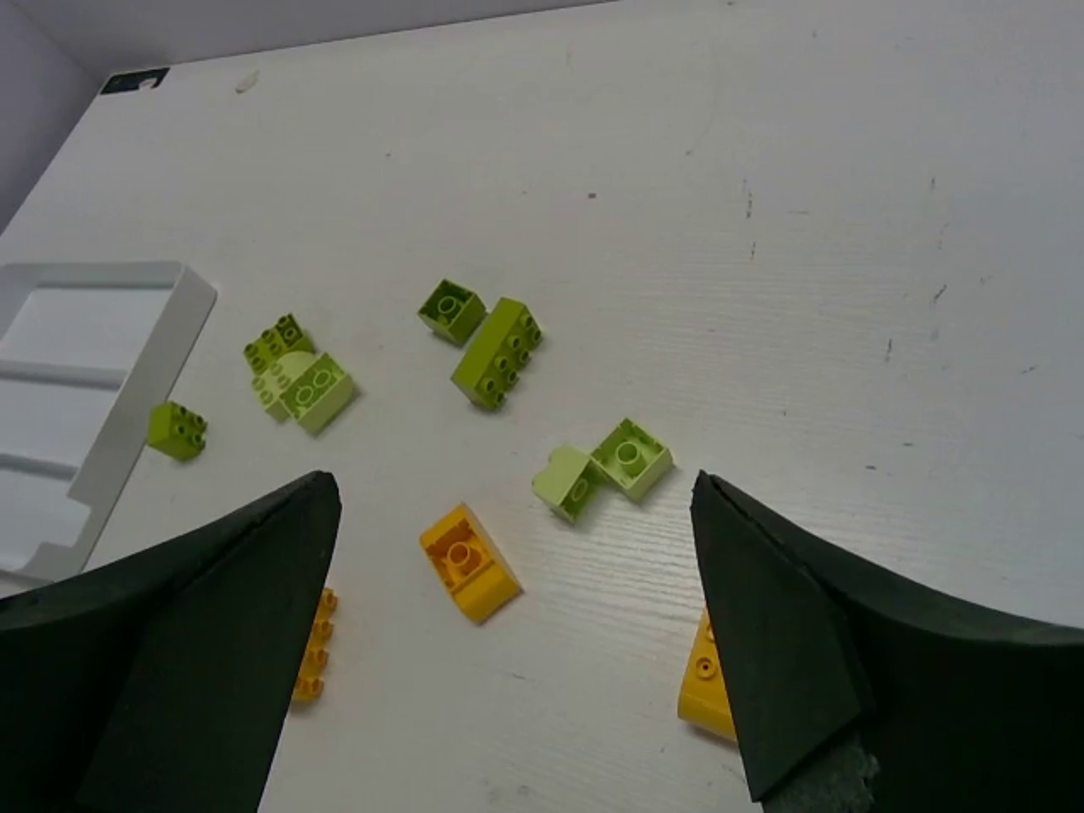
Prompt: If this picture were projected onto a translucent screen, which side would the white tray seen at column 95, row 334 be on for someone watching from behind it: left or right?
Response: right

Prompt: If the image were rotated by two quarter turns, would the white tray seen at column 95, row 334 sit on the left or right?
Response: right

